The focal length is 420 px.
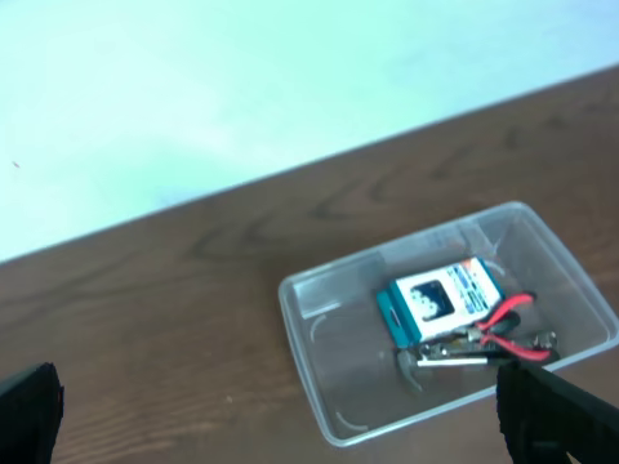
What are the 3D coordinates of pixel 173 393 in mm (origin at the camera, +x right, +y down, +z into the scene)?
(-174, 206, 525)

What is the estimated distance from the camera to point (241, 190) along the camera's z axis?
70.1 centimetres

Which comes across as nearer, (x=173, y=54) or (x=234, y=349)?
(x=173, y=54)

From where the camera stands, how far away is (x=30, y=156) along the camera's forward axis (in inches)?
20.62

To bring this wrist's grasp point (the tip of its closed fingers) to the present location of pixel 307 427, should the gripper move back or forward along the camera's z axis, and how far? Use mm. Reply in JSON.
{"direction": "forward", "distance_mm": 396}

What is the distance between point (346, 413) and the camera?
0.496 metres

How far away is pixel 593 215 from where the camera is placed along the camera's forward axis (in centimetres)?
61.2

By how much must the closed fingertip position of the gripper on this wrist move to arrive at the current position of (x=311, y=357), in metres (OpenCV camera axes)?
(0.006, 0.127, 0.440)

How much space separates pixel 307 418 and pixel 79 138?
45.1cm

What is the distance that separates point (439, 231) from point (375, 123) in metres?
0.254

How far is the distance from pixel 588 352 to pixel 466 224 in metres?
0.182

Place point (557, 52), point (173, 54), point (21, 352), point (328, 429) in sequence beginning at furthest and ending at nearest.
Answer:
1. point (557, 52)
2. point (21, 352)
3. point (173, 54)
4. point (328, 429)

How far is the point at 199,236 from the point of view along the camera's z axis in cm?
65.7

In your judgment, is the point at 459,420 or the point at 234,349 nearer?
the point at 459,420

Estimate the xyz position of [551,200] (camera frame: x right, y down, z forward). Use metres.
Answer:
(0.360, -0.047, 0.632)

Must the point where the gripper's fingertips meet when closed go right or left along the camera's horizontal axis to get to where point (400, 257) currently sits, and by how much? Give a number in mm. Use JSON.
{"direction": "right", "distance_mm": 117}

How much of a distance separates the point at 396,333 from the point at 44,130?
500 mm

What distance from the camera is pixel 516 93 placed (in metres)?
0.744

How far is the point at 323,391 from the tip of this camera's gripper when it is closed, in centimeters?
44.6

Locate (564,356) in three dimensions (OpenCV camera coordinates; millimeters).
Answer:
(304, 149, 506)

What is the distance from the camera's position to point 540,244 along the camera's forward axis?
0.488 m

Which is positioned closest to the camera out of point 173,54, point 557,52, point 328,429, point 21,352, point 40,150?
point 328,429

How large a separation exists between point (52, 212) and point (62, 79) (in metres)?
0.229

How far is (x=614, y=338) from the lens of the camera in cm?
43.6

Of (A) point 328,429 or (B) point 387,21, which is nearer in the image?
(A) point 328,429

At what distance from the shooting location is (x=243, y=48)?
49.9cm

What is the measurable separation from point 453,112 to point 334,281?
1.320 feet
